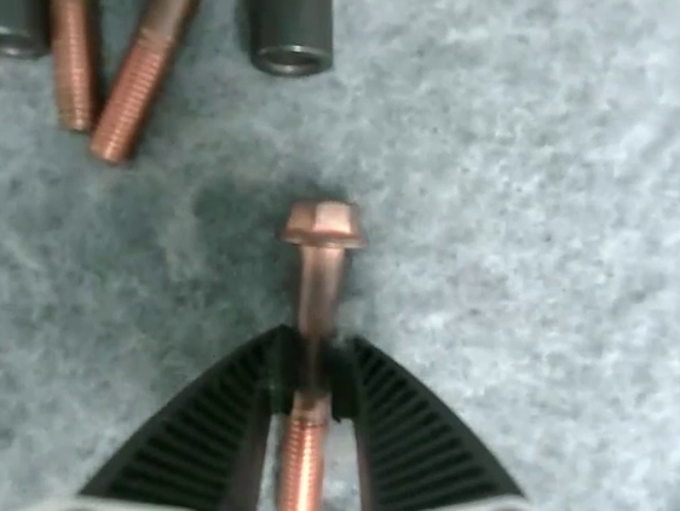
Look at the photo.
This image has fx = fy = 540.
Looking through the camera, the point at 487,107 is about one hundred twenty millimetres away.
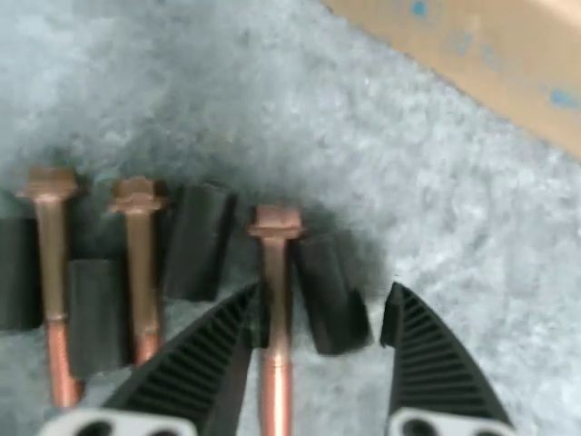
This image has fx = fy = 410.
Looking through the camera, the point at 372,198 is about one hundred twenty-nine millimetres away.
